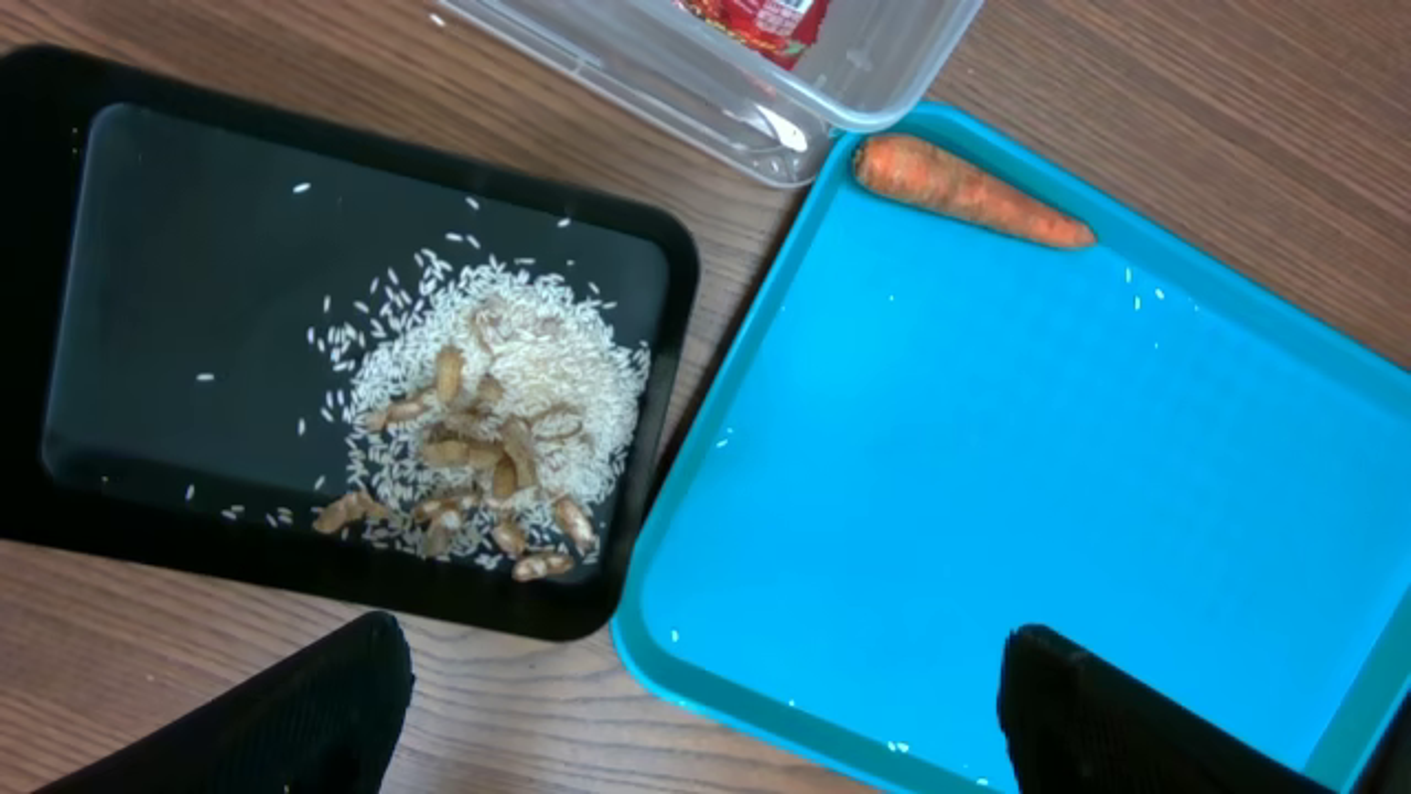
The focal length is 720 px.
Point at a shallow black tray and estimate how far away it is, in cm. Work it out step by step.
Position in the image: (133, 219)
Endpoints: (271, 584), (356, 131)
Size in the image = √((356 - 271)² + (584 - 131)²) = 461 px
Real size ≈ 19.7 cm
Depth = focal length · real size / size in the image = 720 · 19.7 / 461 = 30.8 cm
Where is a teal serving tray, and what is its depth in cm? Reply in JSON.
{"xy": [1059, 508], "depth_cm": 36.1}
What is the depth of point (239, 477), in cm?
31.7
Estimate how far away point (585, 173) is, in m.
0.319
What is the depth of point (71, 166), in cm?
29.1
